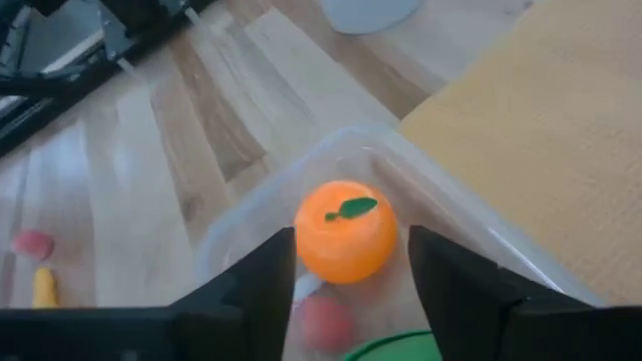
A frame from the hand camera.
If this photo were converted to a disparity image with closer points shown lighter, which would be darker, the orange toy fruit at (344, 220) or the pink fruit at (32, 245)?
The pink fruit.
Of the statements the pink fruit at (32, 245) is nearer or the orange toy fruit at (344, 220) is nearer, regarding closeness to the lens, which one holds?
The orange toy fruit is nearer.
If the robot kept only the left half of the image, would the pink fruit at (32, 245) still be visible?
Yes.
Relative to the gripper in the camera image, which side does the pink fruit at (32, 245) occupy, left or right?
Left.
